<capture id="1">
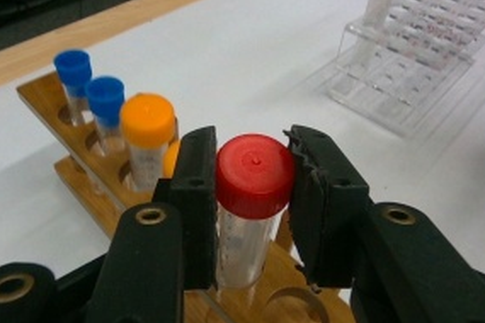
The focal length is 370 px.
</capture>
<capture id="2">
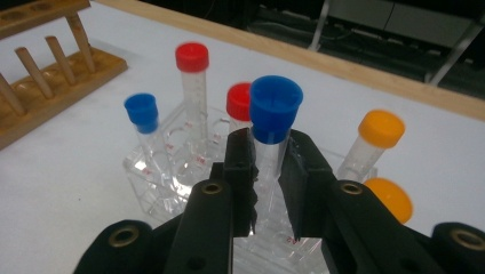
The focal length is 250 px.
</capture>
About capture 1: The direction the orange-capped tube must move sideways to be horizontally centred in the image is right.
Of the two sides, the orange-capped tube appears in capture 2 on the right.
